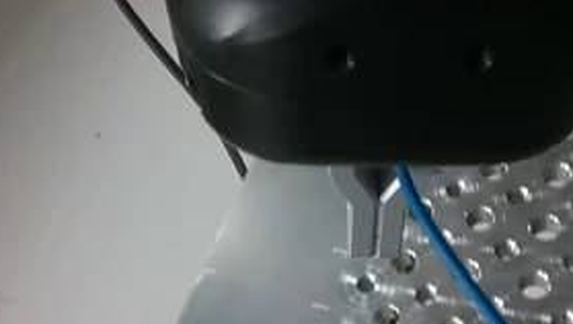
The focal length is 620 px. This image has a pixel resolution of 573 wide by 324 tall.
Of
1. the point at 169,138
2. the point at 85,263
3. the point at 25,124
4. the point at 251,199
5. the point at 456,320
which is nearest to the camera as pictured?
the point at 456,320

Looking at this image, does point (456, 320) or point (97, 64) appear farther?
point (97, 64)

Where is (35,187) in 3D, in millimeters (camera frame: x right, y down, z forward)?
(-523, 56, 1352)

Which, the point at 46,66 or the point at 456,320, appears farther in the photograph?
the point at 46,66

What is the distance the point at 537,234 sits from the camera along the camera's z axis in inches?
7.41

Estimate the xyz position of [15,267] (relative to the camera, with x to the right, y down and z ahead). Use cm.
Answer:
(-52.1, 20.6, 123.5)

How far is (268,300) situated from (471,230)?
0.071 meters

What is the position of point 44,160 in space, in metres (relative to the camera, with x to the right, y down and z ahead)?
(-0.520, 0.000, 1.394)

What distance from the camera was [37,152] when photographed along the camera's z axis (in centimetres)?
141.6

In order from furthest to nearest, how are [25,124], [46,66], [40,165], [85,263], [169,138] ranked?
[46,66]
[25,124]
[40,165]
[169,138]
[85,263]

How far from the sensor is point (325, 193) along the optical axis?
0.739 ft

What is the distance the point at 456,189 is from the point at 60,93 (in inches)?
56.65

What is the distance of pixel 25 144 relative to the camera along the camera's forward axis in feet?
4.743

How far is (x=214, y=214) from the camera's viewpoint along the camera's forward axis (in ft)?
3.750

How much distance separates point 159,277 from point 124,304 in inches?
2.94

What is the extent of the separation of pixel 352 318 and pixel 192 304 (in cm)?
5.8

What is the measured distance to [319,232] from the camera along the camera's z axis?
8.51 inches

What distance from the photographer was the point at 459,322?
18.0 centimetres

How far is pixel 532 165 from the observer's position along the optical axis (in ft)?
0.663

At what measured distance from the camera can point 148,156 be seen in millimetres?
1292

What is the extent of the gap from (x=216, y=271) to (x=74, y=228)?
3.613 ft

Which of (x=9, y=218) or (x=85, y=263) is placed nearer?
(x=85, y=263)

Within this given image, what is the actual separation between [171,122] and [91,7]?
0.535m
